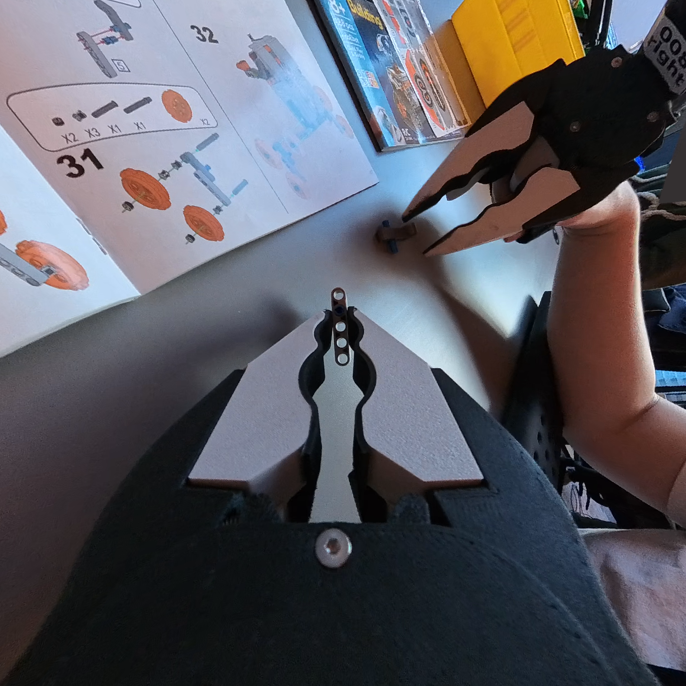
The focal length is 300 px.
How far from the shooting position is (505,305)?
34.2 cm

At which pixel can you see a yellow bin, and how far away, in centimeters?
(514, 32), 36.6 centimeters

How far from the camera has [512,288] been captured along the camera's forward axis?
36.8 centimetres

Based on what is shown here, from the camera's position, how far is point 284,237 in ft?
0.518

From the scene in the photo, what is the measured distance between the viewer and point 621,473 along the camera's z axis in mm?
312

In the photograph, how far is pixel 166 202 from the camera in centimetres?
11.6

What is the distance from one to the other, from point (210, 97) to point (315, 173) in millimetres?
62

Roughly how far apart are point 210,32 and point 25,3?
0.077 m

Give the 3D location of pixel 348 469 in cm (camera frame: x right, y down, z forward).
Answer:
(0.4, 6.7, 15.9)

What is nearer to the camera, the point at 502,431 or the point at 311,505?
the point at 502,431

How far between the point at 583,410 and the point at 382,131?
337 mm

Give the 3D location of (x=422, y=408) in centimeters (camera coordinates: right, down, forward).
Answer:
(2.2, 1.8, 8.1)

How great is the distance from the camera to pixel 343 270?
0.182 metres

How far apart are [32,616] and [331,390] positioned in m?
0.121

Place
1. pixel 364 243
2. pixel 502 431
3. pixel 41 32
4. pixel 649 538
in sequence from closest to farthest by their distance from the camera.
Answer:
pixel 502 431
pixel 41 32
pixel 364 243
pixel 649 538

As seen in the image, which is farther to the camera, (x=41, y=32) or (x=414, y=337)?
(x=414, y=337)

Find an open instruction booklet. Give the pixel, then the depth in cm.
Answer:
[159, 137], 11.9 cm

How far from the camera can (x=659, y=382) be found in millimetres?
2979

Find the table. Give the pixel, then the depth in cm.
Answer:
(82, 387), 9.6 cm

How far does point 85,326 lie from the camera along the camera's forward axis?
0.325 feet
